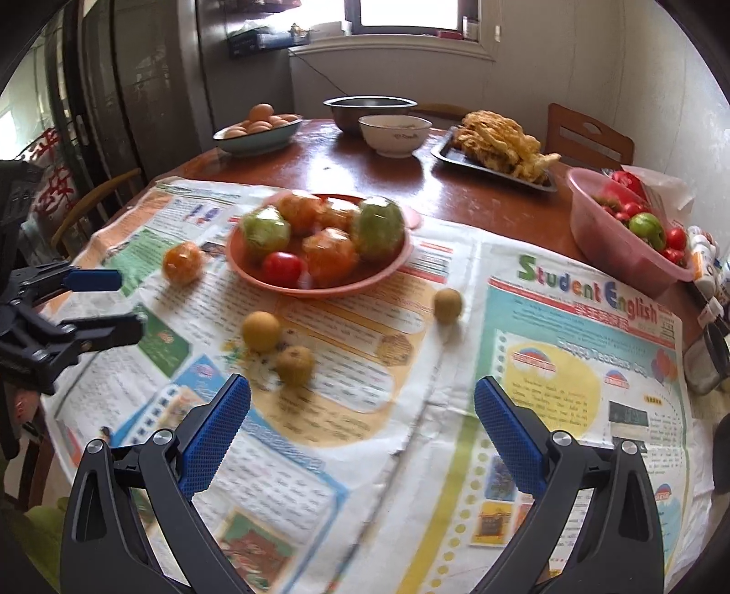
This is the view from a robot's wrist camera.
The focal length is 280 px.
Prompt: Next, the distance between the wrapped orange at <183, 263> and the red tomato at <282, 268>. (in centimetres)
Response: ~9.5 centimetres

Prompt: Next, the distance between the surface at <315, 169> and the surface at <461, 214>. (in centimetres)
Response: ~22.5 centimetres

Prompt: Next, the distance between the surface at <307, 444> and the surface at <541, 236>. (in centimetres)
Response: ~30.6 centimetres

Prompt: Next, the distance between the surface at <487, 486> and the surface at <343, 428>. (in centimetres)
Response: ~8.9 centimetres

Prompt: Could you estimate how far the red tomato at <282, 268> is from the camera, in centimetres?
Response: ~19.7 centimetres

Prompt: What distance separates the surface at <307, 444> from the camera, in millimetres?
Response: ~138 millimetres

